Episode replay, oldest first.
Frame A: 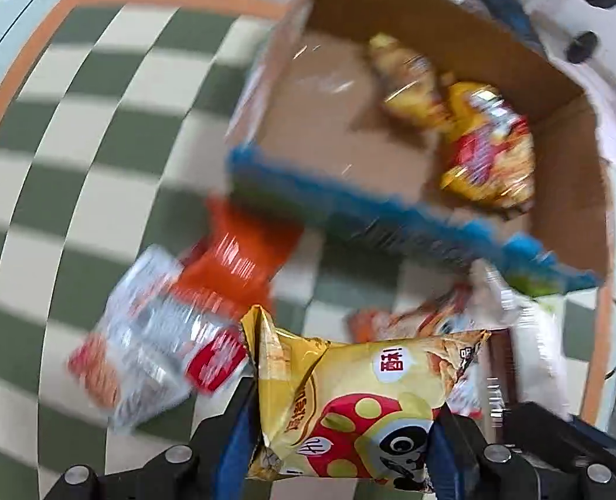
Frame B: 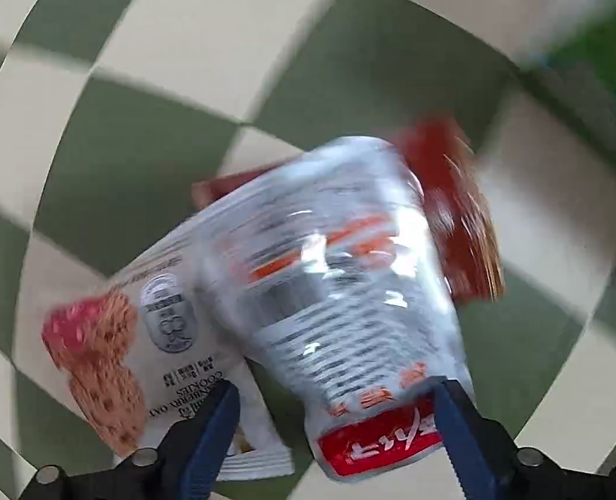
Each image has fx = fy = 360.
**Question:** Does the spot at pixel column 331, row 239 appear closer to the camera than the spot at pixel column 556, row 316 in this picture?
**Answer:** Yes.

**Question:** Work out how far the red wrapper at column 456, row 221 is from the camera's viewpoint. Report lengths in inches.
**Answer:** Approx. 4.4 inches.

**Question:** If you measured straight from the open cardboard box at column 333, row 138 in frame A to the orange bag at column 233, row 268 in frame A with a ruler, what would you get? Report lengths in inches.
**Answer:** Approx. 6.2 inches.

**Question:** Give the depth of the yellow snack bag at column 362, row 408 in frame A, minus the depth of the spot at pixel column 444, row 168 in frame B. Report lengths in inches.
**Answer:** -0.9 inches.

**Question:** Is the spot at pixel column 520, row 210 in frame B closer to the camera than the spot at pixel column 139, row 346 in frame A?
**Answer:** Yes.

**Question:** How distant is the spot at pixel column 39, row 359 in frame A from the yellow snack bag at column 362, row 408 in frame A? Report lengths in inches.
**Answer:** Approx. 12.9 inches.

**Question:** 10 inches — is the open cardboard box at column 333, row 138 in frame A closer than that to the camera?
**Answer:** No.

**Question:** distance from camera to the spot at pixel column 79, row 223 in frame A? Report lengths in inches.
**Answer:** Approx. 11.6 inches.

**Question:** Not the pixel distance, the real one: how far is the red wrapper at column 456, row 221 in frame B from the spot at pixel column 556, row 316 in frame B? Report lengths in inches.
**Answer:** Approx. 2.6 inches.

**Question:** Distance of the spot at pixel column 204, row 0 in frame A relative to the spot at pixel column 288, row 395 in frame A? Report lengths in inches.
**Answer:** Approx. 18.3 inches.

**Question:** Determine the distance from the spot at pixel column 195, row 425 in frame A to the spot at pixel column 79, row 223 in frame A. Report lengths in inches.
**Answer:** Approx. 8.6 inches.

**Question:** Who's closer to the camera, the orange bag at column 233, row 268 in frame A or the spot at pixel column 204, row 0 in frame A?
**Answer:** The orange bag at column 233, row 268 in frame A.

